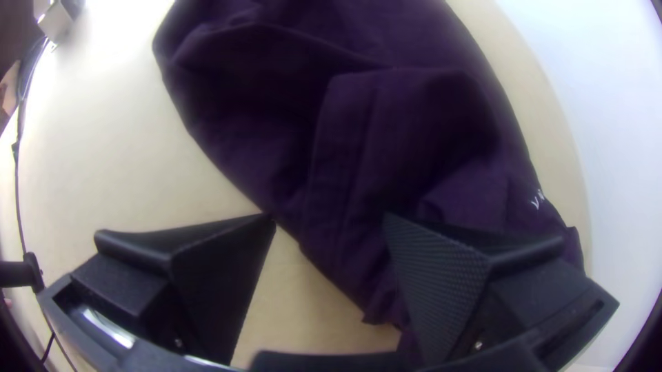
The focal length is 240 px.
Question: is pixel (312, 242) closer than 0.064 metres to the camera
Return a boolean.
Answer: false

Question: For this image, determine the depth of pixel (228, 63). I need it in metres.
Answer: Somewhere near 0.107 metres.

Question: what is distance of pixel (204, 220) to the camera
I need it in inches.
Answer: Looks like 4.9 inches.

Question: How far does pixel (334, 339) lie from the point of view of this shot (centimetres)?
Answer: Pixel (334, 339) sits about 11.9 centimetres away.

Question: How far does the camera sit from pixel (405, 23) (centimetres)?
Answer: I'd say 15.5 centimetres.

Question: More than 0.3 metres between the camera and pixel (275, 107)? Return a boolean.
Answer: false

